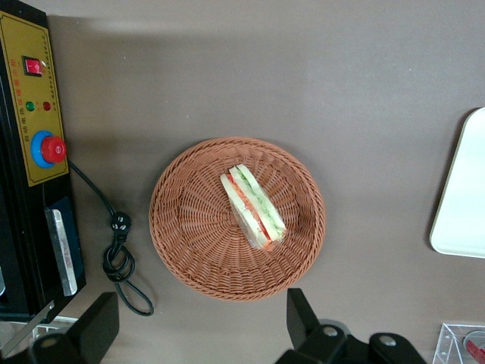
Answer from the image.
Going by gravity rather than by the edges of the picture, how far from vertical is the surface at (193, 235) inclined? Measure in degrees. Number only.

88

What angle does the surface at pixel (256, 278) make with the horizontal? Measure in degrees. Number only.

58

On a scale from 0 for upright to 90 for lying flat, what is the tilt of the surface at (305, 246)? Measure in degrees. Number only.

31

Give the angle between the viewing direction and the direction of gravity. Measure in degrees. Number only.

14

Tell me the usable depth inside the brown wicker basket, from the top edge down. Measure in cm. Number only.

4.3

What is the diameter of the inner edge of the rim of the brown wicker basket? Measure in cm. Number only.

27.4

